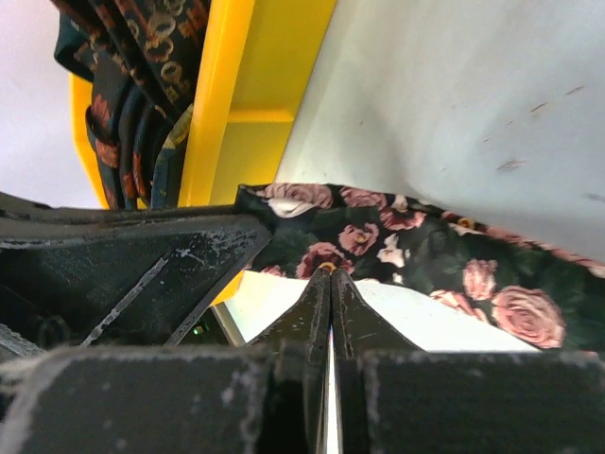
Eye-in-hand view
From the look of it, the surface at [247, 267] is 16.8 cm from the camera.
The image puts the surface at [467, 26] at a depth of 13.8 cm.
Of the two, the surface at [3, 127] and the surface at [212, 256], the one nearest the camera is the surface at [212, 256].
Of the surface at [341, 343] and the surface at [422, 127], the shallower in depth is the surface at [341, 343].
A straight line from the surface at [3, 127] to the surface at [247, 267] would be 44.1 cm long.
